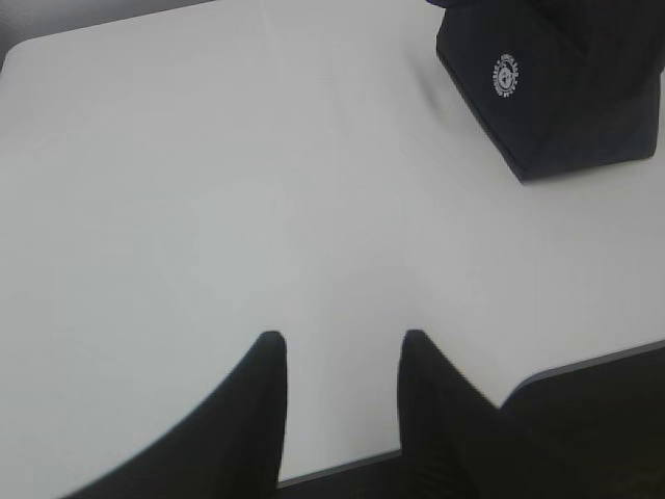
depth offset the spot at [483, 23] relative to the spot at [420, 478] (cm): 32.4
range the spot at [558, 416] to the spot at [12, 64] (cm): 69.7
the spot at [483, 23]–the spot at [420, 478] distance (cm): 40.3
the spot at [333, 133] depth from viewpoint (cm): 50.8
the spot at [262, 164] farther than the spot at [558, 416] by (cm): 16.3
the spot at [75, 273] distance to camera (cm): 43.4
